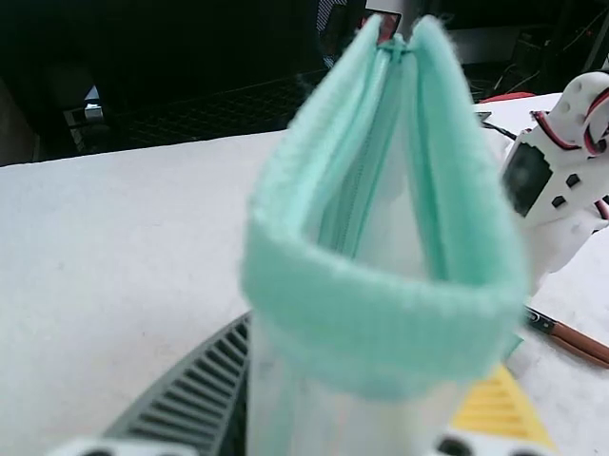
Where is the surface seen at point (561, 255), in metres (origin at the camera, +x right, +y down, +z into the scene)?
(0.148, 0.016, 0.249)

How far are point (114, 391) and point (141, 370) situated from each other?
0.018 metres

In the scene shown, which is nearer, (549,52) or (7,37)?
(7,37)

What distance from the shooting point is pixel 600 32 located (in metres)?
1.552

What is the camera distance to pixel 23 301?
294 mm

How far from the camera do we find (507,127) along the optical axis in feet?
1.649

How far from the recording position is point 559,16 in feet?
5.337

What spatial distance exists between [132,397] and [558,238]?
25.6 centimetres

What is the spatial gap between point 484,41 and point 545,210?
6.080 feet

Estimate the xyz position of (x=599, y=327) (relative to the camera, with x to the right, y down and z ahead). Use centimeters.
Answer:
(20.1, 6.8, 29.2)

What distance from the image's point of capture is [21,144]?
3.428 feet

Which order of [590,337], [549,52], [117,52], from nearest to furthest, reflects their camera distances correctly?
1. [590,337]
2. [117,52]
3. [549,52]

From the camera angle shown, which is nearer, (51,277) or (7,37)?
(51,277)

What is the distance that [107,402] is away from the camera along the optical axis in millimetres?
243

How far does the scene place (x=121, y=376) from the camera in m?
0.255

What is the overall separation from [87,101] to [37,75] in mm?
661

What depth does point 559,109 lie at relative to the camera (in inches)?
8.49
